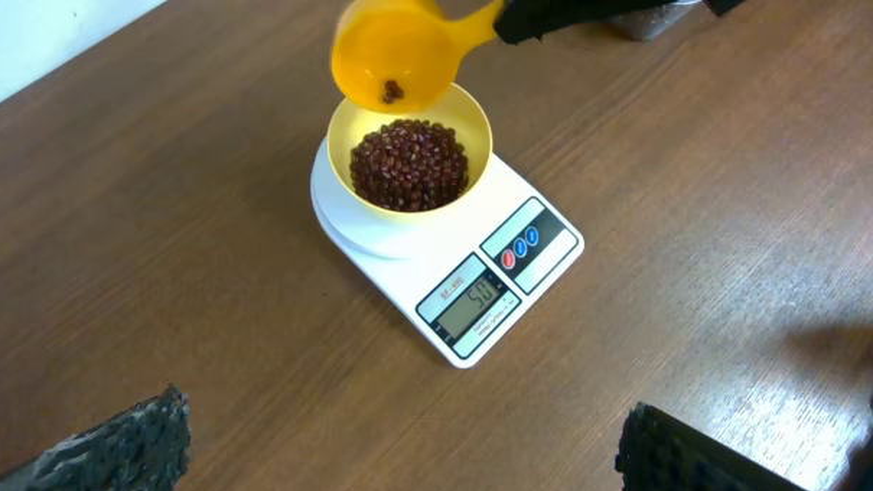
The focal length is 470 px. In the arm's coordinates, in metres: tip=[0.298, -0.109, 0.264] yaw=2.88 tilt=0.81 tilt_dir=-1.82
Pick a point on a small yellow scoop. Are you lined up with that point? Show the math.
Small yellow scoop: at (400, 49)
Spot straight below the gripper: (415, 432)
Gap right in the image: about -0.007 m
Gap up in the image: about 0.179 m
Image right, in the arm's axes = (cos(yaw), sin(yaw)) = (cos(2.88), sin(2.88)) = (-0.966, 0.259)
Image up, in the arm's axes = (-sin(yaw), cos(yaw)) = (-0.259, -0.966)
Move = gap right * image right + gap up * image up = -0.007 * (-0.966, 0.259) + 0.179 * (-0.259, -0.966) = (-0.040, -0.175) m
Goal = tip + move = (0.298, -0.109) + (-0.040, -0.175) = (0.258, -0.284) m
Distance to move = sqrt((-0.040)^2 + (-0.175)^2) = 0.180 m
Lined up (within 0.02 m)? 0.180 >= 0.02, so no
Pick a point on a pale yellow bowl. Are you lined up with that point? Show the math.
Pale yellow bowl: at (458, 113)
Spot straight below the gripper: (415, 432)
Gap right in the image: about 0.033 m
Gap up in the image: about 0.236 m
Image right, in the arm's axes = (cos(yaw), sin(yaw)) = (cos(2.88), sin(2.88)) = (-0.966, 0.259)
Image up, in the arm's axes = (-sin(yaw), cos(yaw)) = (-0.259, -0.966)
Move = gap right * image right + gap up * image up = 0.033 * (-0.966, 0.259) + 0.236 * (-0.259, -0.966) = (-0.093, -0.219) m
Goal = tip + move = (0.298, -0.109) + (-0.093, -0.219) = (0.205, -0.328) m
Distance to move = sqrt((-0.093)^2 + (-0.219)^2) = 0.238 m
Lined up (within 0.02 m)? 0.238 >= 0.02, so no
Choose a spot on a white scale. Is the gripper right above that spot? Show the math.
White scale: at (463, 267)
Spot straight below the gripper: (415, 432)
Gap right in the image: about 0.038 m
Gap up in the image: about 0.123 m
Image right, in the arm's axes = (cos(yaw), sin(yaw)) = (cos(2.88), sin(2.88)) = (-0.966, 0.259)
Image up, in the arm's axes = (-sin(yaw), cos(yaw)) = (-0.259, -0.966)
Move = gap right * image right + gap up * image up = 0.038 * (-0.966, 0.259) + 0.123 * (-0.259, -0.966) = (-0.069, -0.109) m
Goal = tip + move = (0.298, -0.109) + (-0.069, -0.109) = (0.229, -0.218) m
Distance to move = sqrt((-0.069)^2 + (-0.109)^2) = 0.129 m
Lined up (within 0.02 m)? 0.129 >= 0.02, so no
